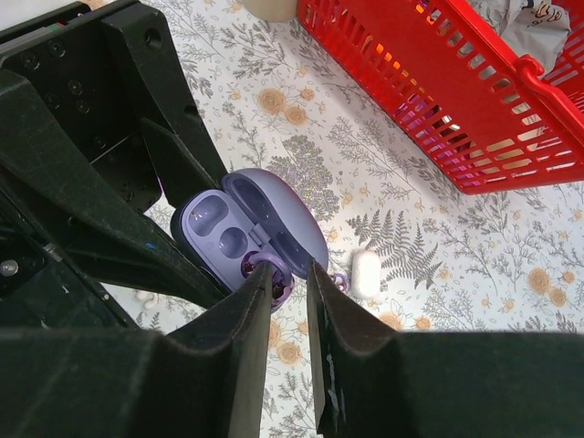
[request] To center the gripper on the white pill-shaped capsule @ (366, 278), go left or right?
[A] left
[B] right
[reply] B
[request] The lavender charging case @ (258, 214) is to the right of the end effector, true?
[A] Yes
[B] No
[reply] B
[request] What's the approach distance from the fingertips to the lavender charging case?
[A] 0.8 inches
[B] 5.8 inches
[C] 3.1 inches
[D] 1.6 inches
[reply] A
[request] how far do I still have to push forward to be even with the white pill-shaped capsule @ (366, 278)
[A] 6.8 inches
[B] 9.6 inches
[reply] A
